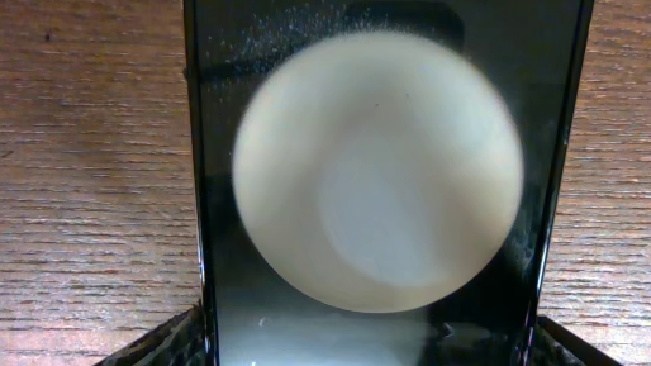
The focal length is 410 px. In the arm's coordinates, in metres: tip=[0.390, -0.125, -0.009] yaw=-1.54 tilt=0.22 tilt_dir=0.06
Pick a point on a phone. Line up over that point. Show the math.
Phone: pixel (307, 356)
Spot straight below the gripper: (369, 335)
Offset right in the picture ≈ -0.014 m
Offset up in the picture ≈ -0.006 m
Picture right, in the arm's axes = (cos(yaw), sin(yaw)) = (cos(-1.54), sin(-1.54)) = (0.031, -1.000)
Picture up, in the arm's axes = (-sin(yaw), cos(yaw)) = (1.000, 0.031)
Move = offset right · picture right + offset up · picture up = -0.014 · (0.031, -1.000) + (-0.006) · (1.000, 0.031) = (-0.006, 0.014) m
Target = tip + move = (0.390, -0.125) + (-0.006, 0.014) = (0.384, -0.111) m
Distance to move = √((-0.006)² + 0.014²) = 0.015 m
Lined up before the move (within 0.02 m)? 0.015 < 0.02, so yes
